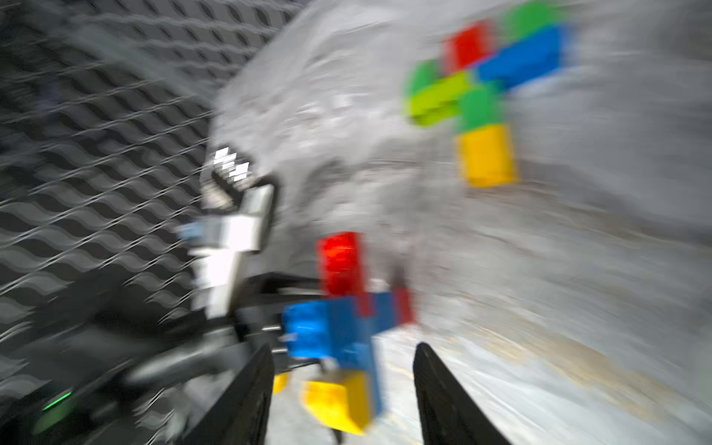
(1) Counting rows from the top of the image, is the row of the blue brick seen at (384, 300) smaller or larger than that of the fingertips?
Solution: smaller
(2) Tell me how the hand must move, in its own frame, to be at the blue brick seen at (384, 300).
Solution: 1.3 inches right, then 3.0 inches down, then 4.3 inches forward
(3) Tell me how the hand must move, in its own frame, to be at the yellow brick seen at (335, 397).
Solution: 0.3 inches left, then 3.1 inches down, then 1.3 inches forward
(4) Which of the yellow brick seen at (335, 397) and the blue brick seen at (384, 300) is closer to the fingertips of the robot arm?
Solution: the yellow brick
